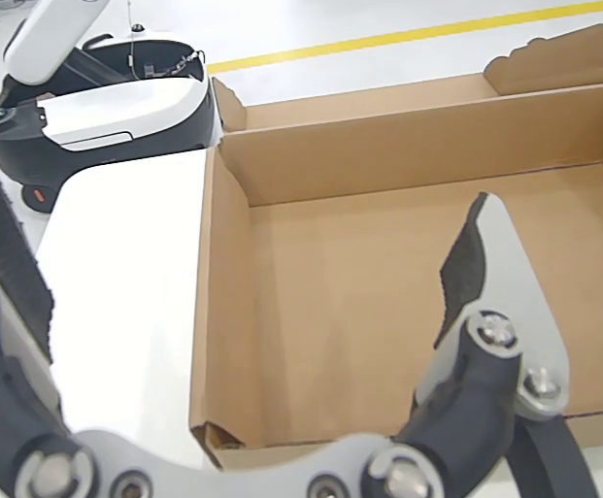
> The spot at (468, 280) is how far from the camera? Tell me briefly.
The camera depth at the spot at (468, 280) is 0.4 ft.
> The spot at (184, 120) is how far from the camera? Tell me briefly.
The camera depth at the spot at (184, 120) is 4.2 ft.
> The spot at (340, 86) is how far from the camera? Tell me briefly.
The camera depth at the spot at (340, 86) is 5.9 ft.
